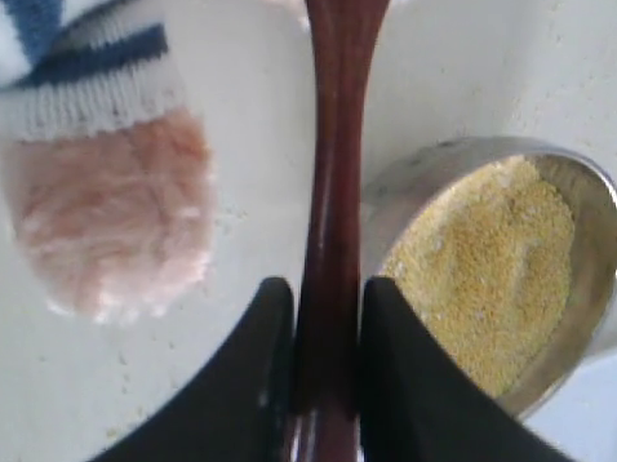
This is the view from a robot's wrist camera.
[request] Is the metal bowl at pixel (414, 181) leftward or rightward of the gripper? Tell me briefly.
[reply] Hmm, right.
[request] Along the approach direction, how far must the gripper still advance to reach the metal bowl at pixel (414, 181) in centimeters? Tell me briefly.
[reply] Roughly 10.8 cm ahead of the tips.
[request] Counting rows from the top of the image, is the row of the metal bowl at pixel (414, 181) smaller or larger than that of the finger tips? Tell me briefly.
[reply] The row number is smaller for the metal bowl at pixel (414, 181).
